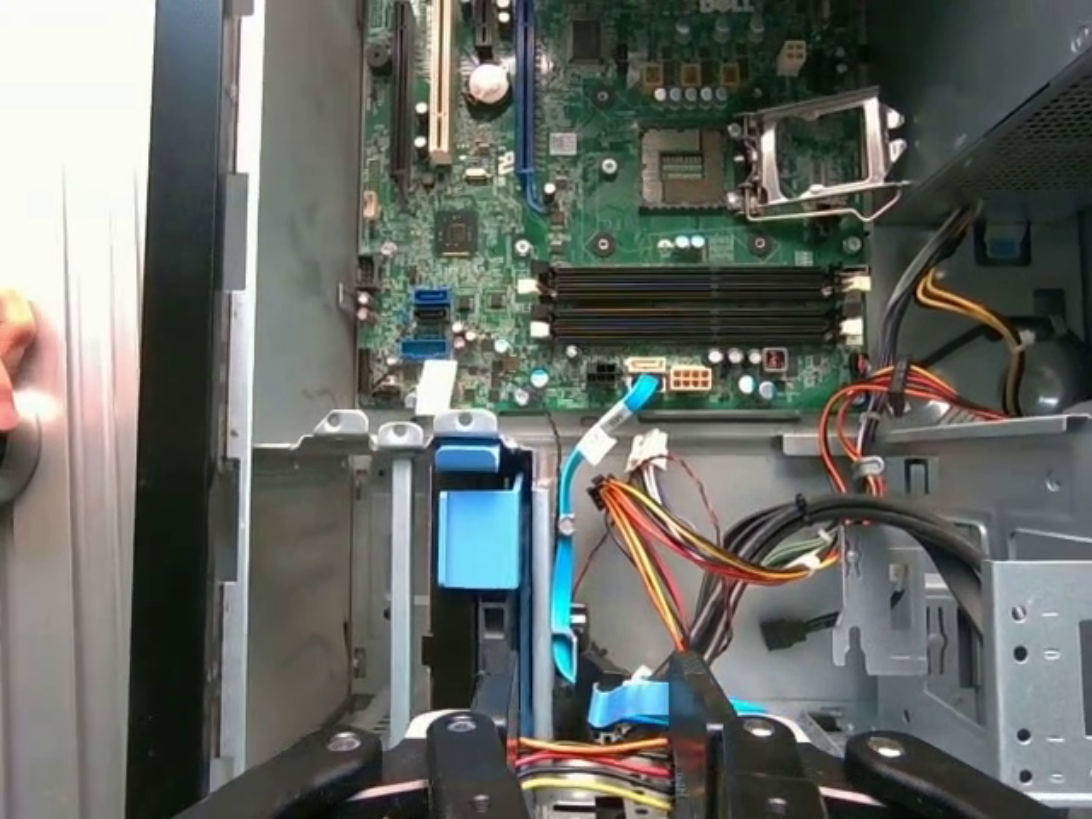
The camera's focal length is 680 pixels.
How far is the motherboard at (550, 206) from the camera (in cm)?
32.0
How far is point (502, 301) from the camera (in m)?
0.32
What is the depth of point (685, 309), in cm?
31.6
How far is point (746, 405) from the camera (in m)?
0.32
